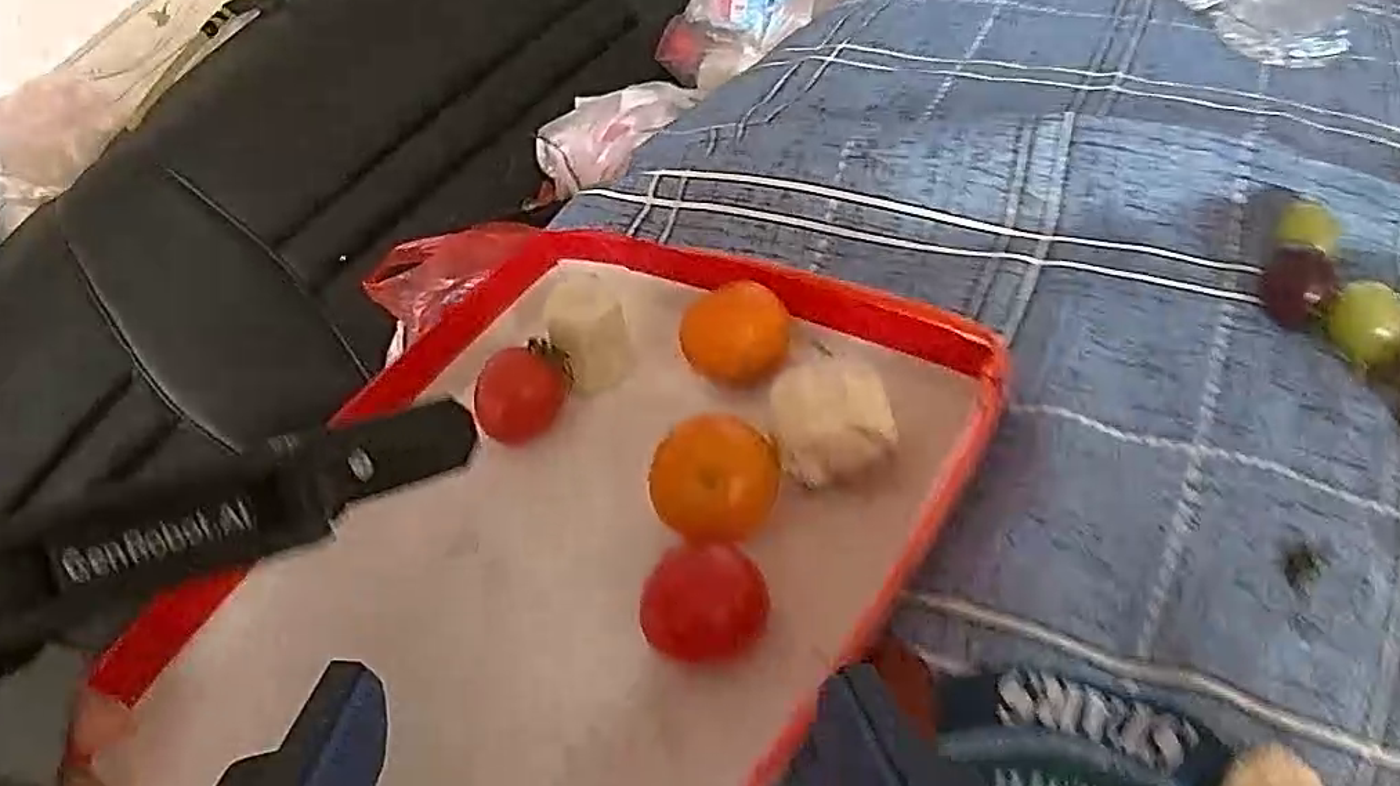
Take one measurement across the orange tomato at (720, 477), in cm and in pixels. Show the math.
Physical span ≈ 3.5 cm
Edges: (648, 477), (778, 477)
Span in pixels = 778 - 648 = 130 px
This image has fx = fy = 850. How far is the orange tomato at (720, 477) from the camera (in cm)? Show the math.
Distance from the camera = focal length · physical span / span in pixels = 850 · 3.5 / 130 = 22.9 cm
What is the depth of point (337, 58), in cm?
93.2
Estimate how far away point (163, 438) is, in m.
0.877
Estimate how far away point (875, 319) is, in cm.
25.0
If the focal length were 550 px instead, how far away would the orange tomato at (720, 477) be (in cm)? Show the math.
Distance from the camera = focal length · physical span / span in pixels = 550 · 3.5 / 130 = 14.8 cm
